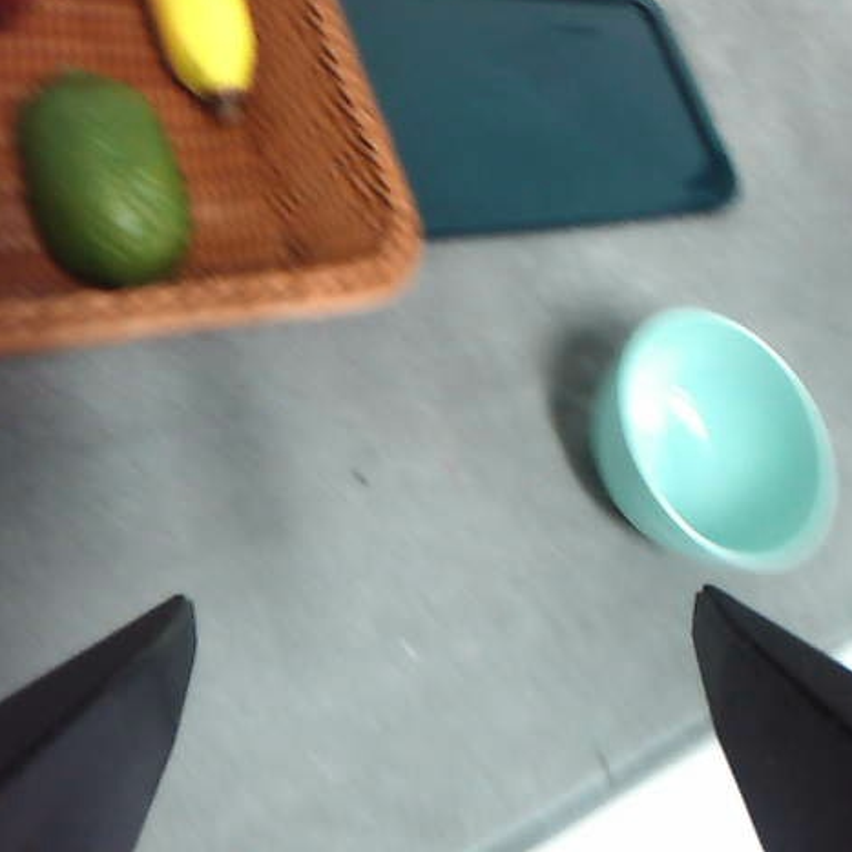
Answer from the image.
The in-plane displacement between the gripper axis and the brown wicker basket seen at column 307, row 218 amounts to 61 mm left and 26 mm up.
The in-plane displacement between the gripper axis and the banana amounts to 100 mm left and 105 mm up.
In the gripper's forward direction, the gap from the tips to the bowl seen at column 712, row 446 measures 299 mm.
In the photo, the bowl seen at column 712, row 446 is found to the right of the gripper.
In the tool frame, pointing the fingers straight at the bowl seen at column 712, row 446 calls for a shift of 138 mm right and 97 mm down.
